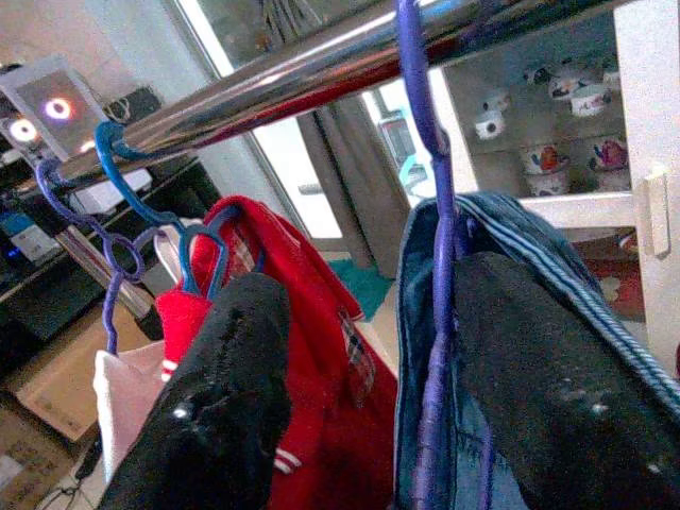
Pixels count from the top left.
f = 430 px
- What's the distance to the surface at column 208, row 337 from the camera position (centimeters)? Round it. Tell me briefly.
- The surface at column 208, row 337 sits about 7 centimetres away.
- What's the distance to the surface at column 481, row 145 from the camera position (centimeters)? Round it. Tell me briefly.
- The surface at column 481, row 145 sits about 87 centimetres away.
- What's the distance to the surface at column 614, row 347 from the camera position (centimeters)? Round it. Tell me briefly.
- The surface at column 614, row 347 sits about 7 centimetres away.
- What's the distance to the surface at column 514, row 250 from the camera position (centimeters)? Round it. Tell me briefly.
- The surface at column 514, row 250 sits about 11 centimetres away.
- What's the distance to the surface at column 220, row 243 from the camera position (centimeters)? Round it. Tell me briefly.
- The surface at column 220, row 243 sits about 27 centimetres away.
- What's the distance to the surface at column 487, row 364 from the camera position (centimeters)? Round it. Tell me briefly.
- The surface at column 487, row 364 sits about 8 centimetres away.
